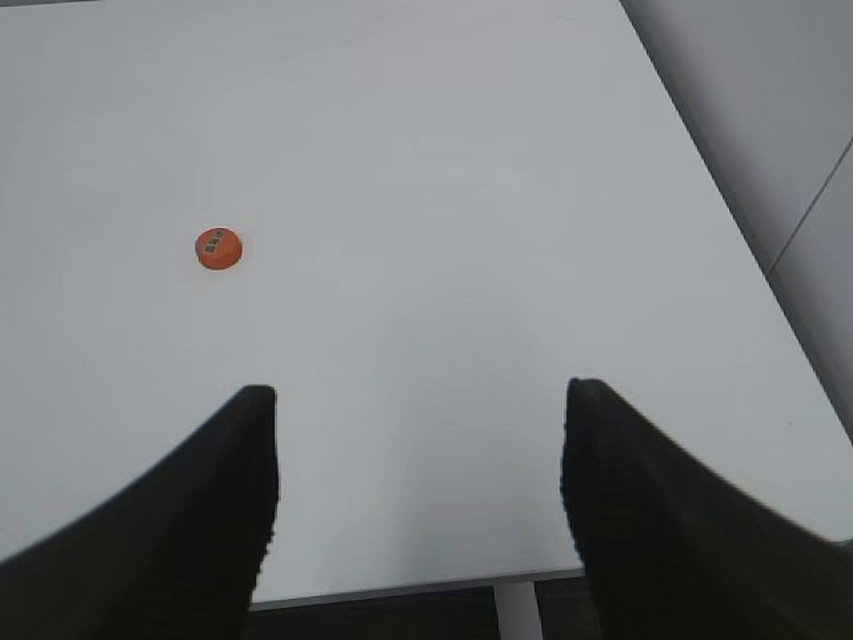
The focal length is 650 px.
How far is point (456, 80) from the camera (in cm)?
59.9
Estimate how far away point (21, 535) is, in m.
0.351
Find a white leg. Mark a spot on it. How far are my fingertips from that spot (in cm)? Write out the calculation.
Where the fingertips would meet: pixel (423, 432), depth: about 12.1 cm
White leg: pixel (513, 607), depth: about 36.7 cm
Ahead = object depth - fingertip depth = 36.7 - 12.1 = 24.6 cm
Right of the fingertips: about 4.8 cm
Down from the fingertips: about 14.8 cm
Straight-line distance = sqrt(ahead^2 + right^2 + down^2) = sqrt(24.6^2 + 4.8^2 + 14.8^2) = 29.1 cm
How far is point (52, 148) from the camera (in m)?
0.541
